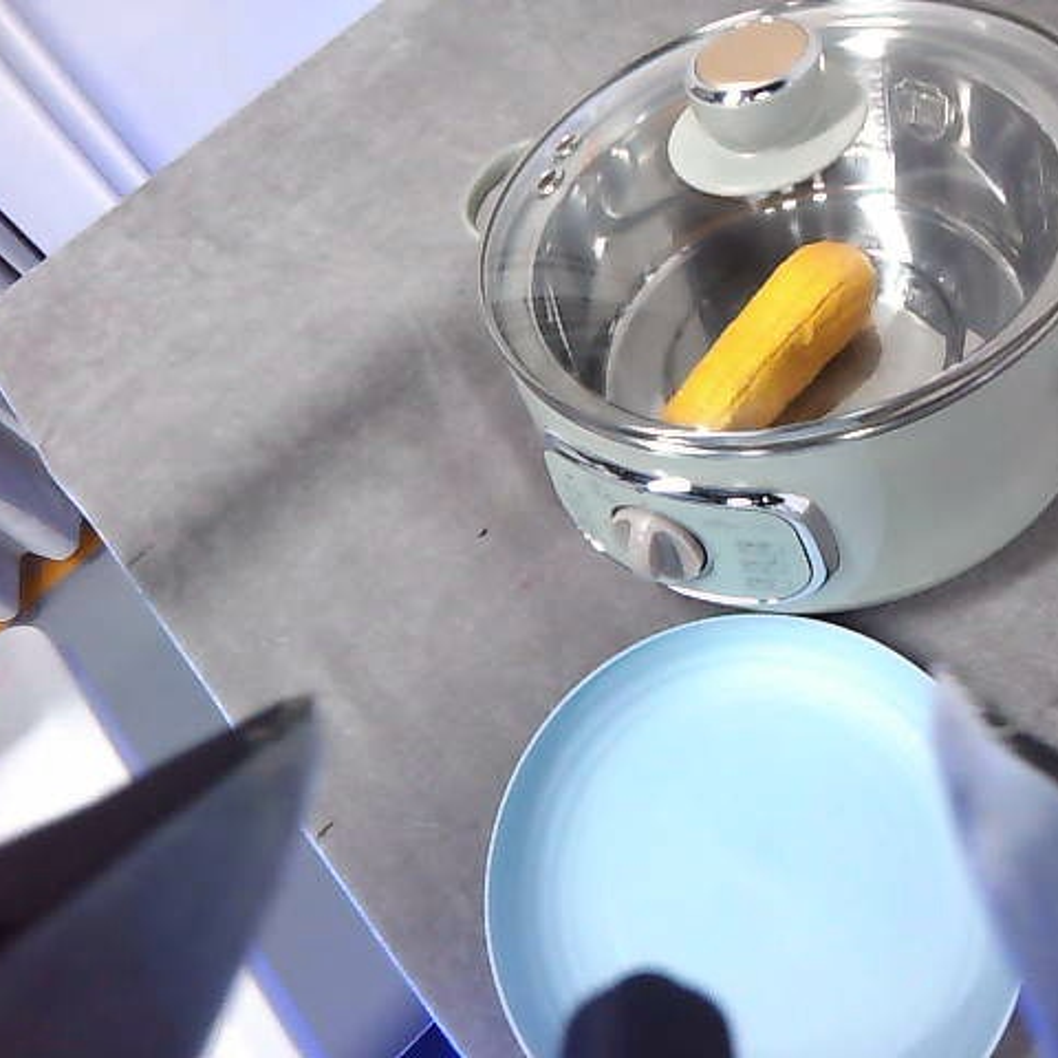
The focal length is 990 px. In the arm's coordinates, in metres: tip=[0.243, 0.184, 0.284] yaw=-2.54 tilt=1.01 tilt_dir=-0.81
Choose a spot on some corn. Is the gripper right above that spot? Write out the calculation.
Corn: pixel (772, 336)
Spot straight below the gripper: (801, 1041)
Error right in the image ≈ 0.018 m (measured parallel to the ground, though from here the point appears left of the landing spot)
Error up in the image ≈ 0.242 m
Image right, in the arm's axes = (cos(yaw), sin(yaw)) = (cos(-2.54), sin(-2.54)) = (-0.824, -0.566)
Image up, in the arm's axes = (-sin(yaw), cos(yaw)) = (0.566, -0.824)
Move = error right × image right + error up × image up = 0.018 × (-0.824, -0.566) + 0.242 × (0.566, -0.824) = (0.122, -0.210) m
Target = tip + move = (0.243, 0.184) + (0.122, -0.210) = (0.365, -0.026) m
Length of the move = √(0.122² + (-0.210)²) = 0.243 m
Lined up (within 0.02 m)? 0.243 ≥ 0.02, so no
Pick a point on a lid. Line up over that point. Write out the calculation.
Lid: pixel (805, 221)
Spot straight below the gripper: (801, 1041)
Error right in the image ≈ 0.038 m
Error up in the image ≈ 0.336 m
Image right, in the arm's axes = (cos(yaw), sin(yaw)) = (cos(-2.54), sin(-2.54)) = (-0.824, -0.566)
Image up, in the arm's axes = (-sin(yaw), cos(yaw)) = (0.566, -0.824)
Move = error right × image right + error up × image up = 0.038 × (-0.824, -0.566) + 0.336 × (0.566, -0.824) = (0.159, -0.298) m
Target = tip + move = (0.243, 0.184) + (0.159, -0.298) = (0.402, -0.114) m
Length of the move = √(0.159² + (-0.298)²) = 0.338 m
Lined up before moving (within 0.02 m)? 0.338 ≥ 0.02, so no
